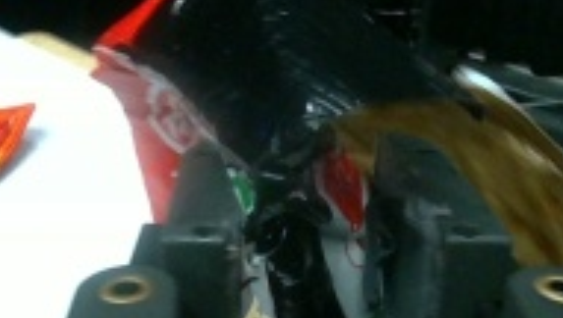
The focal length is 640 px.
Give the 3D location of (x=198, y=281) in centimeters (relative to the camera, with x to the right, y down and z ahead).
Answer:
(-1.0, 1.5, 7.8)

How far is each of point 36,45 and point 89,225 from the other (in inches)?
13.70

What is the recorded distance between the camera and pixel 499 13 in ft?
6.987

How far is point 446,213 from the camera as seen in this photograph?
82 mm

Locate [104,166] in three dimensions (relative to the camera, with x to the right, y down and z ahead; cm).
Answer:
(-13.0, 0.5, 46.4)

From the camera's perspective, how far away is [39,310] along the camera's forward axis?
0.339m

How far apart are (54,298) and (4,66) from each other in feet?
1.163

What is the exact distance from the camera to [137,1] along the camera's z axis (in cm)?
167.8

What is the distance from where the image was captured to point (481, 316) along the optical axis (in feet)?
0.253

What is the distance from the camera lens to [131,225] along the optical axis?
40.5 centimetres

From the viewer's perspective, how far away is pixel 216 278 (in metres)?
0.078

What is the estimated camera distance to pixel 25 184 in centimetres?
44.1

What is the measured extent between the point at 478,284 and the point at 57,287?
31.9 cm

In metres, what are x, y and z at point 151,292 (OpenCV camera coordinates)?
(-0.014, 0.015, 0.069)

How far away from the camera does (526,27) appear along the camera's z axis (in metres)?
2.102
